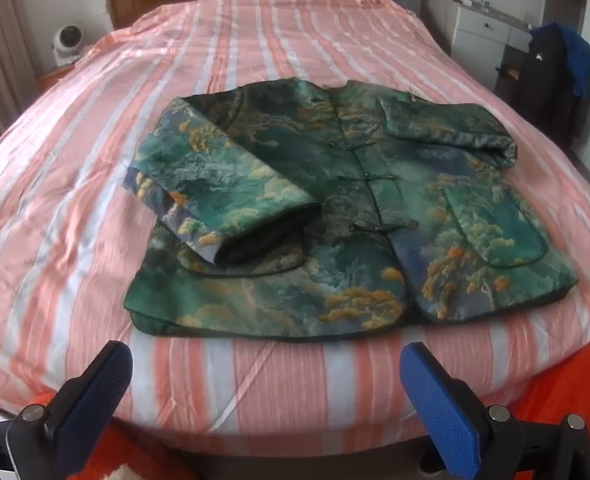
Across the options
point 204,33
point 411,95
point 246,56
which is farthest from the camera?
point 204,33

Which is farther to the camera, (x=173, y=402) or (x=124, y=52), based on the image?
(x=124, y=52)

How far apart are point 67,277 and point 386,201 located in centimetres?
41.8

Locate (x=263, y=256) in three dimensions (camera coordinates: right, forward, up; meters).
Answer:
(-0.031, 0.317, -0.017)

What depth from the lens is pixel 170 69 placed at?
2.726ft

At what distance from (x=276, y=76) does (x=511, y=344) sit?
0.790m

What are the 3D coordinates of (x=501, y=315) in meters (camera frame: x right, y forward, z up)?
(0.238, 0.300, -0.082)

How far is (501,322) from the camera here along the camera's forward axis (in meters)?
0.296

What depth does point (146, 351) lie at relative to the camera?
0.263 meters

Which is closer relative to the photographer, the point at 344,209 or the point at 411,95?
the point at 344,209

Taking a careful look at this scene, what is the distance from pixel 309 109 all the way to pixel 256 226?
358 millimetres

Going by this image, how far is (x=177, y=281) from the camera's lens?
295 millimetres

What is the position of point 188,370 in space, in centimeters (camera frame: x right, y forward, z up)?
(-9.4, 25.7, -11.7)

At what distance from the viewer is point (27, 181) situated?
448 mm

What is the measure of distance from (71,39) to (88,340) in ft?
7.844

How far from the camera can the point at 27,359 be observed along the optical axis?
0.812 feet

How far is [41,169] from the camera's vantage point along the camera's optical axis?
47.2 centimetres

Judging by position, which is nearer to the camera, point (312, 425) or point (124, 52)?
point (312, 425)

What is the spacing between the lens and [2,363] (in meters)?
0.236

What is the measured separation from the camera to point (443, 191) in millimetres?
406

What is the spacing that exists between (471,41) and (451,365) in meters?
2.225

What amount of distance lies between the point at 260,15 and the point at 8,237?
152.2 centimetres

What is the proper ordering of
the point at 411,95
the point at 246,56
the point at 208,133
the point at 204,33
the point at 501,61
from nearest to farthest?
the point at 208,133, the point at 411,95, the point at 246,56, the point at 204,33, the point at 501,61
